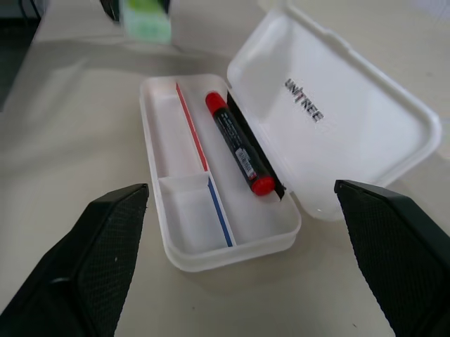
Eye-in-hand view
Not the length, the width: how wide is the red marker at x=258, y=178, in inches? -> 0.6 inches
